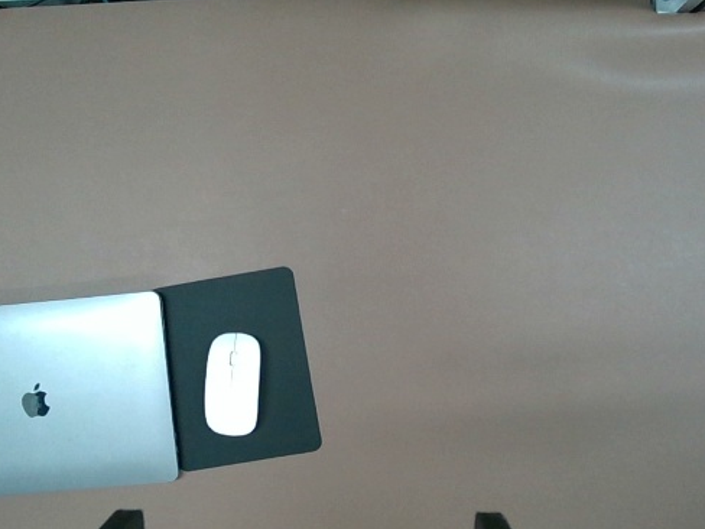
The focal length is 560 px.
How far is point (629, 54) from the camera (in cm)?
61.8
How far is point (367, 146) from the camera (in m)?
0.621
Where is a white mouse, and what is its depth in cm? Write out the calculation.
Pixel: (234, 359)
Edges: (229, 435), (235, 333)
Apparent size = sqrt((235 - 229)^2 + (435 - 333)^2) = 102 px
Physical size: about 11.3 cm
Depth = focal length * physical size / apparent size = 560 * 11.3 / 102 = 62.0 cm
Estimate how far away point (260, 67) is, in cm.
61.9
